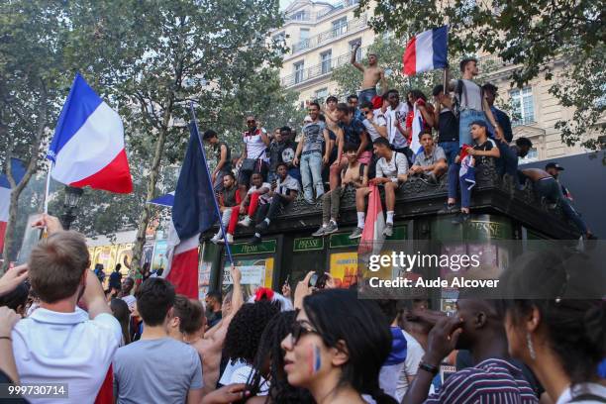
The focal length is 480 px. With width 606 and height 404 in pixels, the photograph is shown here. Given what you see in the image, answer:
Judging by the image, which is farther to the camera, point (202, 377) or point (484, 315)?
point (202, 377)

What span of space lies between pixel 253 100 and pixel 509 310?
56.7 feet

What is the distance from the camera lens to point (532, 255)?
6.85ft

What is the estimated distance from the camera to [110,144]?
20.1ft

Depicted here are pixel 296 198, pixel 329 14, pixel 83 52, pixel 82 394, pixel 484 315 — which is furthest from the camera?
pixel 329 14

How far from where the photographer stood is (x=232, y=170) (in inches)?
501

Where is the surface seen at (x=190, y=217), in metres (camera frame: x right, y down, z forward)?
(-1.69, 0.23, 7.27)

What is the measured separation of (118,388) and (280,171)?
8.18m

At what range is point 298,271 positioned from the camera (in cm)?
1065

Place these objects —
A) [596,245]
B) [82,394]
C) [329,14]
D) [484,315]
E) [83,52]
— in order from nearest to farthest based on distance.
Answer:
[82,394]
[484,315]
[596,245]
[83,52]
[329,14]

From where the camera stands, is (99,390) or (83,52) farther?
(83,52)

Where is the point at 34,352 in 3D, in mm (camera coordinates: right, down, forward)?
(-1283, 716, 2311)

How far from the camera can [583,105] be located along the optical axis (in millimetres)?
16156

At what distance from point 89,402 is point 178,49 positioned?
16.5 metres

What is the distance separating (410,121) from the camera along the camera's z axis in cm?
1014

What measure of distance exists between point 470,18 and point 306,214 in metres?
5.64

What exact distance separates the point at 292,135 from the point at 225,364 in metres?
8.47

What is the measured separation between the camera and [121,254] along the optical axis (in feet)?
157

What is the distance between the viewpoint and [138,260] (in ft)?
51.2

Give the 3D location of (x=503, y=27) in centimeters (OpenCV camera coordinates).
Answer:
(359, -312, 866)

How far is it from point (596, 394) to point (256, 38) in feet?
59.3

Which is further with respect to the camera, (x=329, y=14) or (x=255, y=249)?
(x=329, y=14)

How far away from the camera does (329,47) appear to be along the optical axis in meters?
43.7
